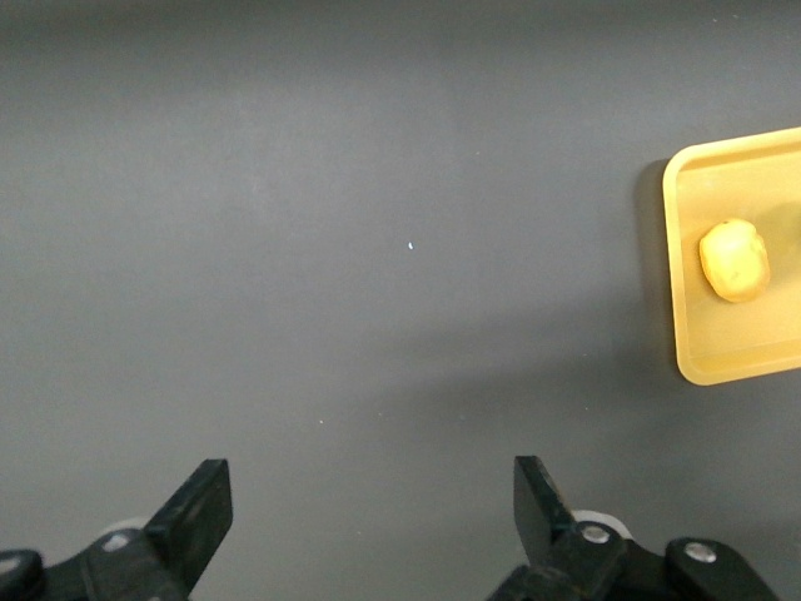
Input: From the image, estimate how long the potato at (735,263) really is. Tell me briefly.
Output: Maybe 0.089m.
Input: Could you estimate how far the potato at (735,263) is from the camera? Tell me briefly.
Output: It's roughly 0.506m from the lens.
